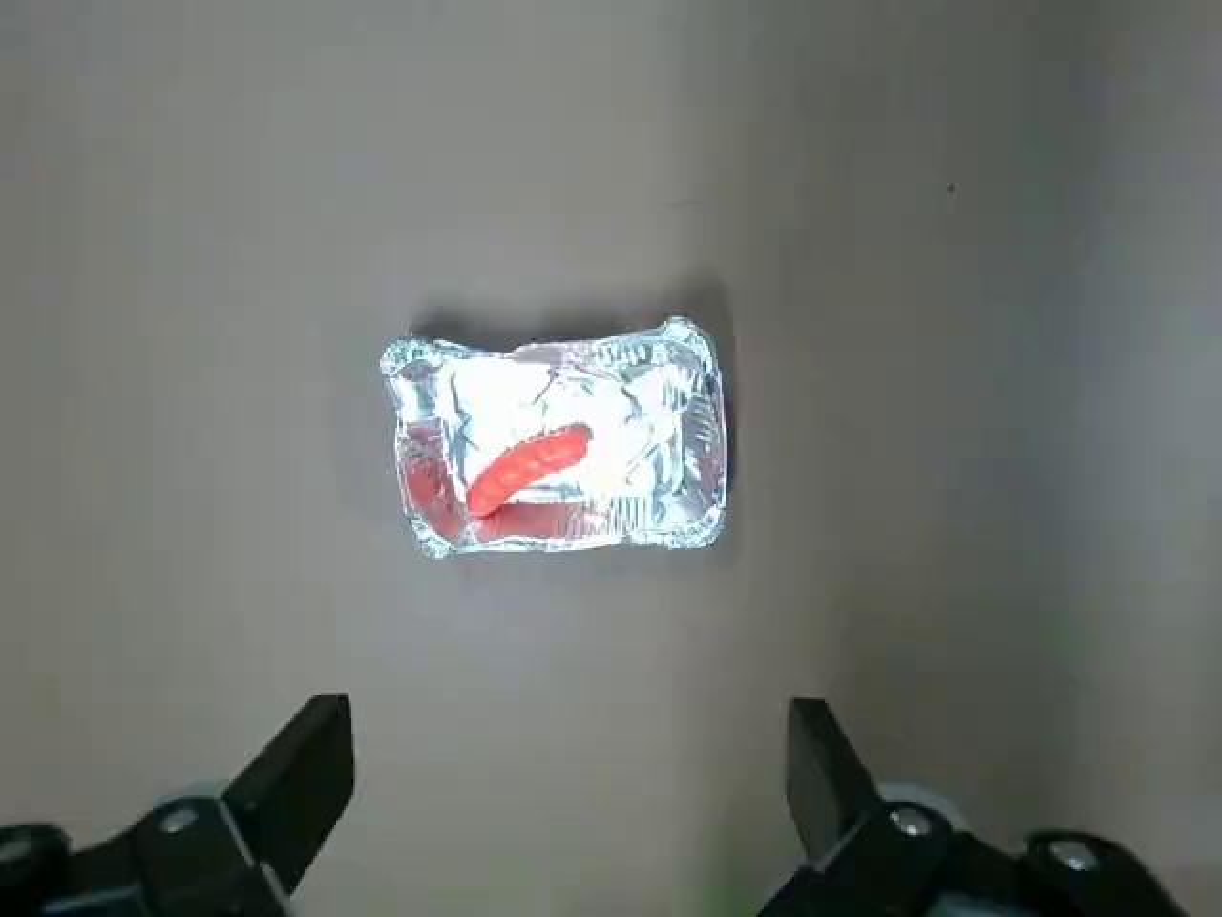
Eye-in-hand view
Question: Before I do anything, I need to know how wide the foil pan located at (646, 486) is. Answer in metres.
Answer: 0.145 metres

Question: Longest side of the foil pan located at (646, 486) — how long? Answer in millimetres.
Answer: 228 millimetres

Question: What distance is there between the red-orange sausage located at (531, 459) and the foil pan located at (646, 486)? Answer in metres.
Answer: 0.085 metres

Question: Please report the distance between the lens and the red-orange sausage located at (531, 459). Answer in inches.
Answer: 20.9 inches

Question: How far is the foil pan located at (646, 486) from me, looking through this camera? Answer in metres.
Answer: 0.540 metres

